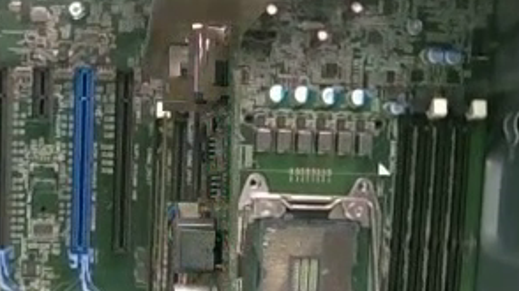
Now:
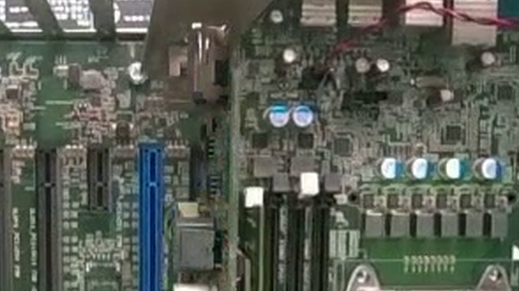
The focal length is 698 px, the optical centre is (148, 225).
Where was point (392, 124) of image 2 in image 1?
[282, 59]
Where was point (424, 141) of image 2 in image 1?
[308, 75]
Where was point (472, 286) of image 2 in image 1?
[344, 194]
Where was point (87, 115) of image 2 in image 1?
[35, 43]
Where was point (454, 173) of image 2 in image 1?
[329, 100]
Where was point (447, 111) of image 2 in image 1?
[327, 51]
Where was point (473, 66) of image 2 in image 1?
[348, 14]
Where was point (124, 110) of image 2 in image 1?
[65, 40]
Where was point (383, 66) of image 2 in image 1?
[272, 9]
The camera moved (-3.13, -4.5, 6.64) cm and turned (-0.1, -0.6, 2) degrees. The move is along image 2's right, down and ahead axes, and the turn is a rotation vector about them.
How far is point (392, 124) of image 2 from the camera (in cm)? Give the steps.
In image 1: (282, 59)
Lens distortion: small
Corrected for the turn = (282, 59) rotated by (0.1, 0.6, -2) degrees = (284, 53)
Parallax in x = 284 - 392 = -108 px
Pixels from centre = 284 - 148 = 136 px
Depth = (focal length * move right - pixels from centre * move ahead) / parallax = (698 * (-3.13) - 136 * 6.64) / (-108) = (-2184.74 - 903.04) / (-108) = -3087.78 / (-108) = 28.6 cm
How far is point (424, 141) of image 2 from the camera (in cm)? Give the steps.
In image 1: (308, 75)
Lens distortion: small
Corrected for the turn = (308, 75) rotated by (0.1, 0.6, -2) degrees = (310, 68)
Parallax in x = 310 - 424 = -114 px
Pixels from centre = 310 - 148 = 162 px
Depth = (focal length * move right - pixels from centre * move ahead) / parallax = (698 * (-3.13) - 162 * 6.64) / (-114) = (-2184.74 - 1075.68) / (-114) = -3260.42 / (-114) = 28.6 cm
